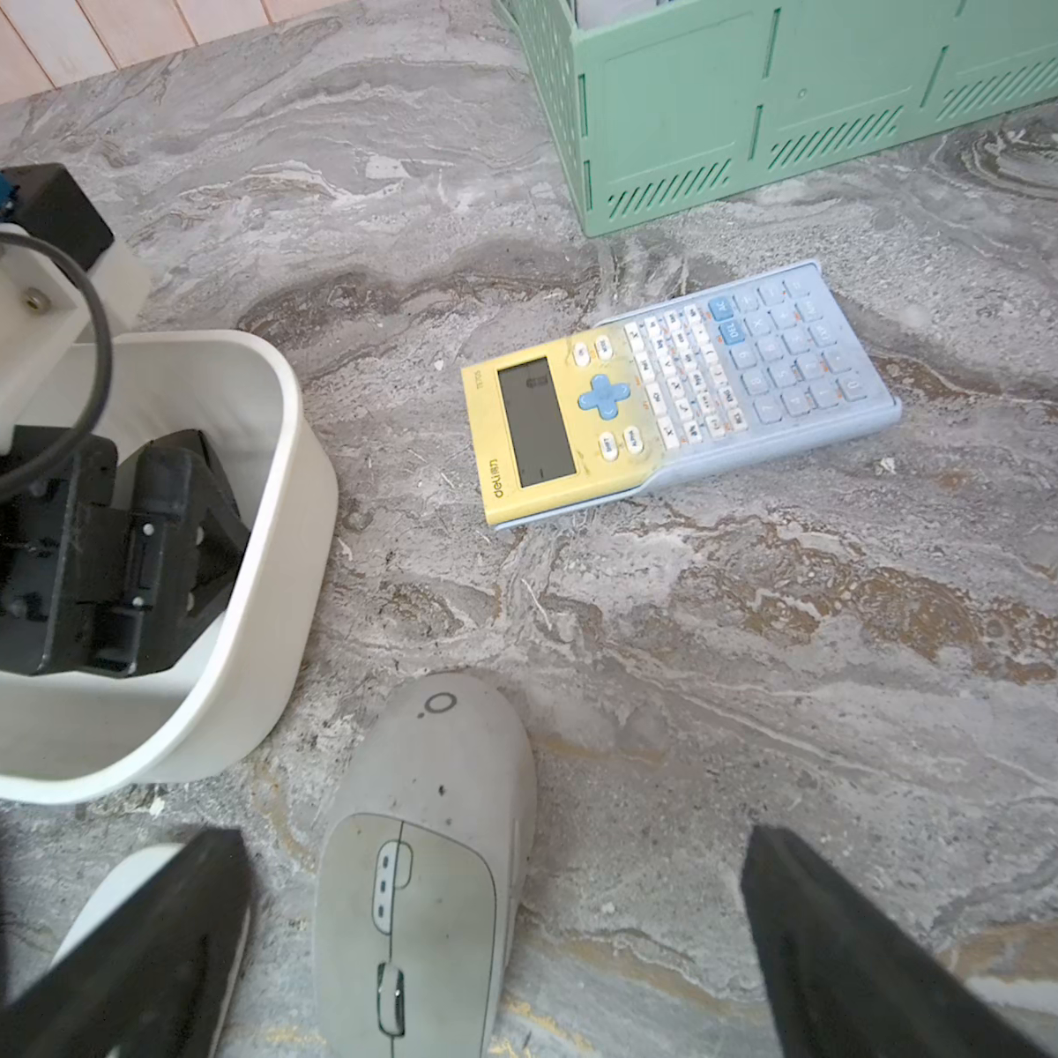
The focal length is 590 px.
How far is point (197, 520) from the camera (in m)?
0.199
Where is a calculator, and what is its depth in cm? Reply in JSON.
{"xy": [712, 383], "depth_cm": 24.6}
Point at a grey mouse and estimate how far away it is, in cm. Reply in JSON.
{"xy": [430, 831], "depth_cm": 17.5}
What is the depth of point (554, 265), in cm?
31.4
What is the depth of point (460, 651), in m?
0.237
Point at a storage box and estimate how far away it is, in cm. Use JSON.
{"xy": [701, 100], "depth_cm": 26.6}
